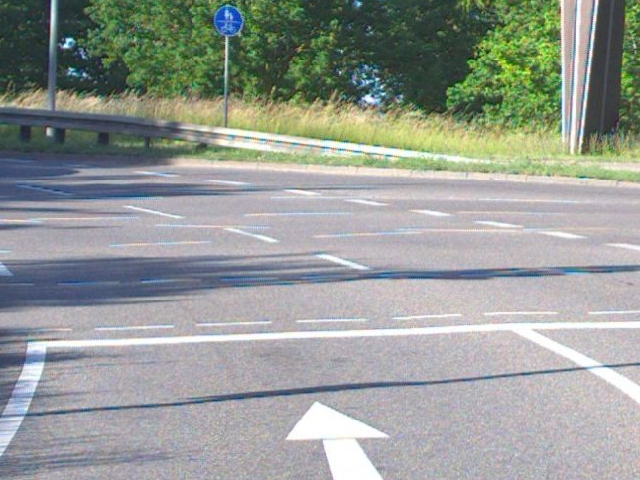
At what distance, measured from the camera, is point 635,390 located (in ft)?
59.5

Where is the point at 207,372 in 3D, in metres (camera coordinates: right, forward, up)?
(-0.65, 19.95, -0.77)

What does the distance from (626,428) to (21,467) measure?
9.85 feet

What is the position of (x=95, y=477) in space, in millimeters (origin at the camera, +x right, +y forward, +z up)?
(-946, 14449, -997)

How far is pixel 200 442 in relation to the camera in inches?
632

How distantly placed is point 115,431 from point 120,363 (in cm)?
423

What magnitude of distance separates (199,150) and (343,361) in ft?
125

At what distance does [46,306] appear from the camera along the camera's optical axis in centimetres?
2596

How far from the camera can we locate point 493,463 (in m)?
14.8

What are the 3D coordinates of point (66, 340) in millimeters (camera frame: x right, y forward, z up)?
(-1678, 22707, -661)

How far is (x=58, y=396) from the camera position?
18649mm

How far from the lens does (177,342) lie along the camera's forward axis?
891 inches

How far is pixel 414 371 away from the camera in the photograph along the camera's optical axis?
772 inches

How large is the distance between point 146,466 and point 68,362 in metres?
5.96

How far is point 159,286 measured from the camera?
28416 mm

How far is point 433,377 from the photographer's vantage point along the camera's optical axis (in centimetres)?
1932

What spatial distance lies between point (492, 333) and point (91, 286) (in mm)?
6644
